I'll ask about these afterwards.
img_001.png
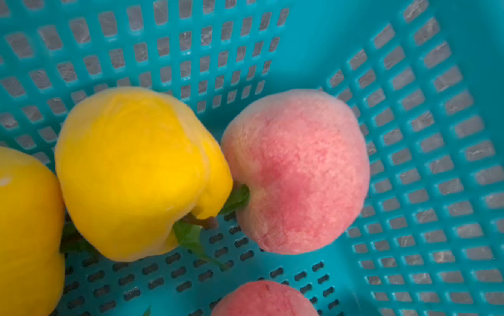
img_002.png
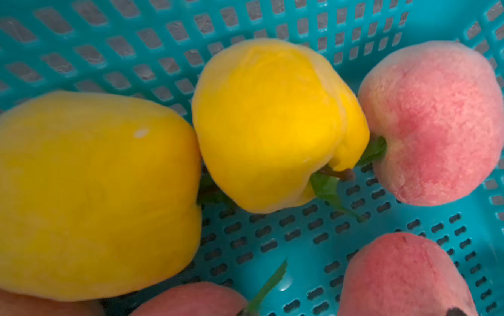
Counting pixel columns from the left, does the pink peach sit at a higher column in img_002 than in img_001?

yes

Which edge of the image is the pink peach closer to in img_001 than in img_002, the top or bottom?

bottom

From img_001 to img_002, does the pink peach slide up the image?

yes

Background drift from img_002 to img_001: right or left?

left

